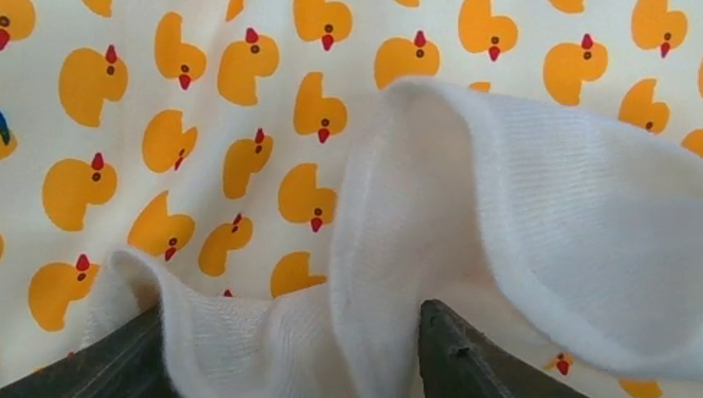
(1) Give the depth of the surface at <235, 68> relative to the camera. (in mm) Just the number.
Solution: 138
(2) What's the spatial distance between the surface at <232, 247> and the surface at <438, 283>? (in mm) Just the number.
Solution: 47
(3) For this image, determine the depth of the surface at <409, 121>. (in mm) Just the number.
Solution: 134
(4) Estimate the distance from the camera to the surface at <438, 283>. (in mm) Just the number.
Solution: 140
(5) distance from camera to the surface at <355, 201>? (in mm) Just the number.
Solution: 134
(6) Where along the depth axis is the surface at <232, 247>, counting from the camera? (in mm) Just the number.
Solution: 141
